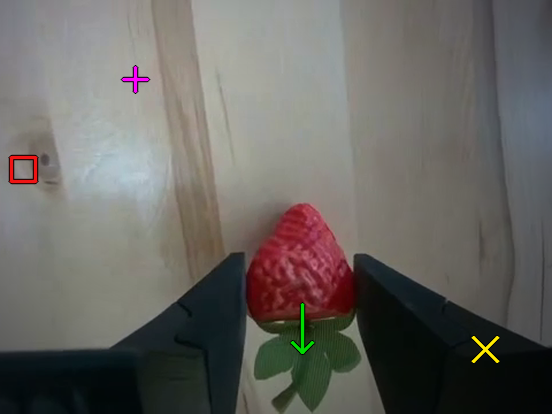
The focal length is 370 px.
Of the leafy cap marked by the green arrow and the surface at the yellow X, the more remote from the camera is the leafy cap marked by the green arrow.
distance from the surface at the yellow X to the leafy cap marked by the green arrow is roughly five centimetres
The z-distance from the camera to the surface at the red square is eleven centimetres.
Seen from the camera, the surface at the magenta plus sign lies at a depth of eleven centimetres.
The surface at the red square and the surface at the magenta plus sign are four centimetres apart.
